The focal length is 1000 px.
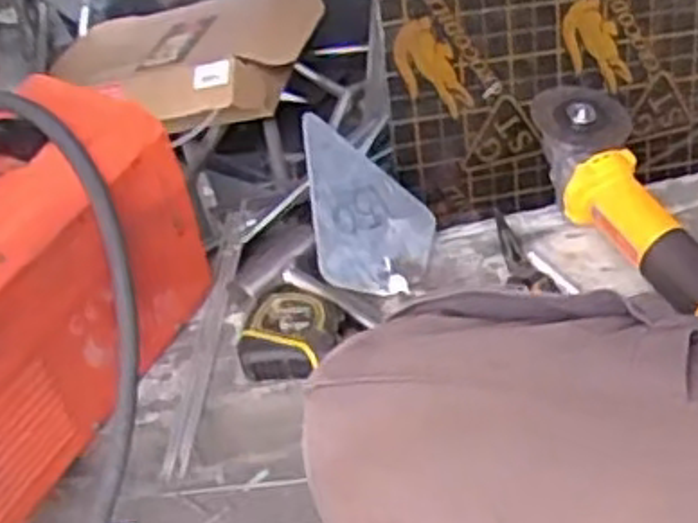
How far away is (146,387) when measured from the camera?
87.1 centimetres

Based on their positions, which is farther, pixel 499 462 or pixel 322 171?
pixel 322 171

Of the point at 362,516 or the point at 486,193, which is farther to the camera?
the point at 486,193

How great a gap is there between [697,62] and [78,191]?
2.095 feet

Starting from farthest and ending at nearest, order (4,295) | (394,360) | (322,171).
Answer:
(322,171), (4,295), (394,360)

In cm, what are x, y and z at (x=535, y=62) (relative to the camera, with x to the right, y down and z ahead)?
(18.9, -20.2, 99.9)

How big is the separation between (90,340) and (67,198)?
11.6cm

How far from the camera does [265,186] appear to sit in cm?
158.7

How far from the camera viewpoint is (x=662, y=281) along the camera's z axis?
857 mm

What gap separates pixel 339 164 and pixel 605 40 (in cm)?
31.4

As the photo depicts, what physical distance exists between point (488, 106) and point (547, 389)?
70.0 centimetres

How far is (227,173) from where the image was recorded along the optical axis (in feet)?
5.19

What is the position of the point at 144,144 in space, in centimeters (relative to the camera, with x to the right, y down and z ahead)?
(-14.8, -8.7, 79.2)

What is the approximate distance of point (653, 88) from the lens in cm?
103.2

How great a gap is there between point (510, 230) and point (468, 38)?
19.3 centimetres

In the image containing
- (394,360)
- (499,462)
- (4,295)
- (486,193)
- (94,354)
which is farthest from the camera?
(486,193)

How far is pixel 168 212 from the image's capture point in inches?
32.63

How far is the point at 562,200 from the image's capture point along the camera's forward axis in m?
0.96

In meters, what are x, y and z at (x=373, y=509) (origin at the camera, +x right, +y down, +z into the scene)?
(0.009, 0.086, 0.351)

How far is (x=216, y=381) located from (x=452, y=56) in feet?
1.25

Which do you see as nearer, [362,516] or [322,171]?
[362,516]

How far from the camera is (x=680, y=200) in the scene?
0.97 metres

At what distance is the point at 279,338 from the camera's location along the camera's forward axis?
0.84 m
